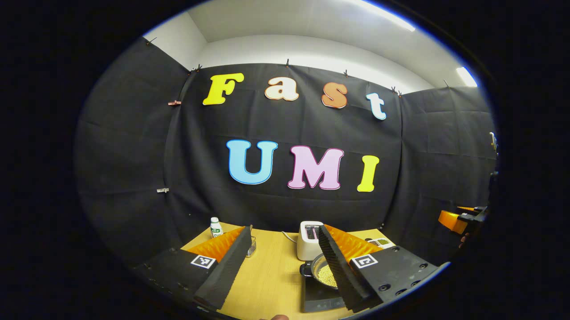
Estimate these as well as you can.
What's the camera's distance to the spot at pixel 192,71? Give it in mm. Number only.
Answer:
827
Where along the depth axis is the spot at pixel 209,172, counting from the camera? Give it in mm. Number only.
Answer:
866
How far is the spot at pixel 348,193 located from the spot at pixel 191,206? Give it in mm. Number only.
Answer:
1144
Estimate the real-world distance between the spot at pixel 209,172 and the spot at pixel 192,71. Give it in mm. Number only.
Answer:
1076
